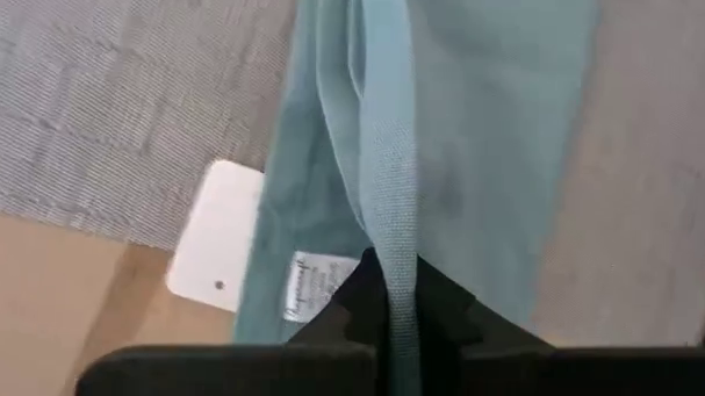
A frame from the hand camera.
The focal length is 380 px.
distance from camera to pixel (160, 35)	0.127 meters.
camera-to-pixel (9, 290) distance	0.119 meters.
shallower of pixel (163, 11) and pixel (452, 189)	Pixel (163, 11).
depth to pixel (594, 160)	0.185 meters.
lens-to-pixel (594, 21) distance	0.179 meters.
pixel (539, 299) z-depth	0.180 meters.
pixel (9, 290) to pixel (452, 189) straight line	0.159 meters.
distance between pixel (539, 299) and pixel (163, 11)	0.198 meters.
